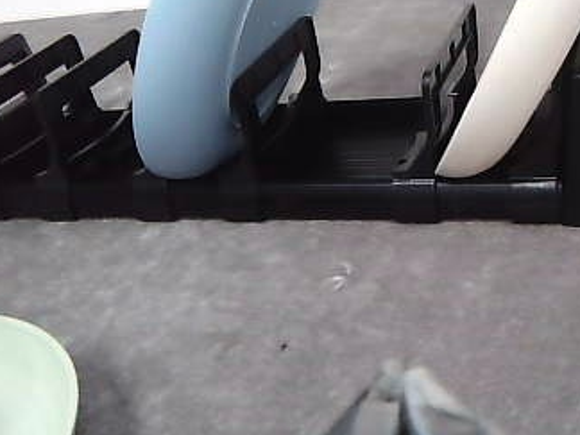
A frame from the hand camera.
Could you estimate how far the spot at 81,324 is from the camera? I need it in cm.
40.1cm from the camera.
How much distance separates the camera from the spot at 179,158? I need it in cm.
Maybe 41.6cm.
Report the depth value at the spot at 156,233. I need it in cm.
The depth is 46.0cm.
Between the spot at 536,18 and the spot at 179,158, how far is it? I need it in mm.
Roughly 196mm.
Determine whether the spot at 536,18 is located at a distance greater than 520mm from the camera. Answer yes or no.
No.
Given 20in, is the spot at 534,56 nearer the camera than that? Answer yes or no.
Yes.
